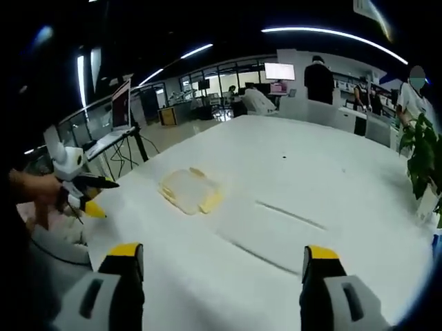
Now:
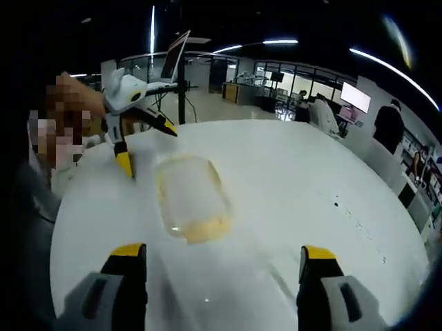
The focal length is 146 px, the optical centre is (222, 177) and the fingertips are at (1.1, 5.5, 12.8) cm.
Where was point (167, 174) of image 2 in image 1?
[169, 187]
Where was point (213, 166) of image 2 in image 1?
[195, 170]
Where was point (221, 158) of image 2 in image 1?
[197, 164]
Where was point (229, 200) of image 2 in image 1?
[217, 182]
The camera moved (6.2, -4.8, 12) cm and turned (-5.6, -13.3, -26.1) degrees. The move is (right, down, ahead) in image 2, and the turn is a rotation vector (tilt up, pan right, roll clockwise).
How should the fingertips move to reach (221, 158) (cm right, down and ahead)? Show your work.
In image 1: (197, 164)
Lens distortion: small
Without the rotation = (197, 164) rotated by (5.6, 13.3, 26.1) degrees = (241, 148)
Parallax in x = 241 − 221 = 20 px
Pixels from centre = 241 − 222 = 19 px
Depth = (focal length × move right − pixels from centre × move ahead) ÷ parallax = (146 × 6.2 − 19 × 12) ÷ 20 = (905.2 − 228) ÷ 20 = 677.2 ÷ 20 = 33.9 cm
Right of the camera = (x − centre x) × depth ÷ focal length = (221 − 222) × 33.9 ÷ 146 = -0.2 cm
Down from the camera = (y − centre y) × depth ÷ focal length = (158 − 177) × 33.9 ÷ 146 = -4.4 cm
Offset = (right, down, depth) − fingertips = (-0.2, -4.4, 33.9) − (1.1, 5.5, 12.8) = (-1.3, -9.9, 21.1) cm
If I closed now, would that point be between the fingertips? no
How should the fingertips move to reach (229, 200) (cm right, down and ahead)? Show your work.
In image 1: (217, 182)
Lens distortion: small
Without the rotation = (217, 182) rotated by (5.6, 13.3, 26.1) degrees = (252, 173)
Parallax in y = 173 − 200 = -27 px
Pixels from centre = 173 − 177 = -4 px
Depth = (focal length × move down − pixels from centre × move ahead) ÷ parallax = (146 × (-4.8) − (-4) × 12) ÷ (-27) = (-700.8 − (-48)) ÷ (-27) = -652.8 ÷ (-27) = 24.2 cm
Right of the camera = (x − centre x) × depth ÷ focal length = (229 − 222) × 24.2 ÷ 146 = 1.2 cm
Down from the camera = (y − centre y) × depth ÷ focal length = (200 − 177) × 24.2 ÷ 146 = 3.8 cm
Offset = (right, down, depth) − fingertips = (1.2, 3.8, 24.2) − (1.1, 5.5, 12.8) = (0.1, -1.7, 11.4) cm
If I closed now, would that point be between the fingertips? no
